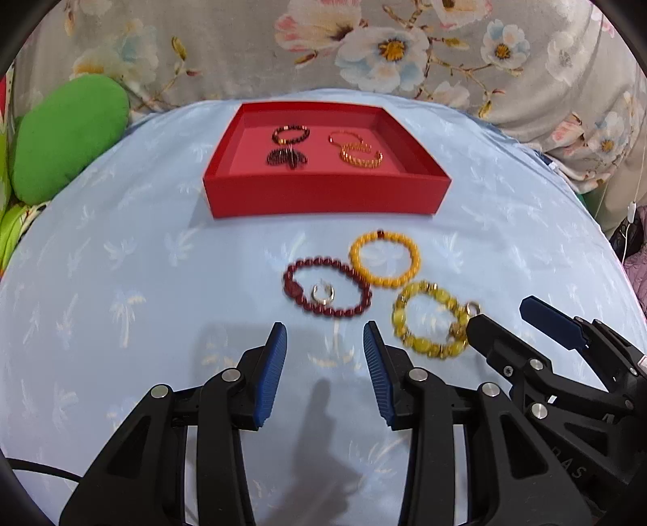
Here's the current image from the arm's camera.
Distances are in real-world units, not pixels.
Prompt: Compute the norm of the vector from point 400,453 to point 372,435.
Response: around 1.0 inches

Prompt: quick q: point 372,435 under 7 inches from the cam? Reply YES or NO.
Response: YES

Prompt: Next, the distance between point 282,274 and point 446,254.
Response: around 6.3 inches

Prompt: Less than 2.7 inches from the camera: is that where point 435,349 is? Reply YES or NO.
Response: NO

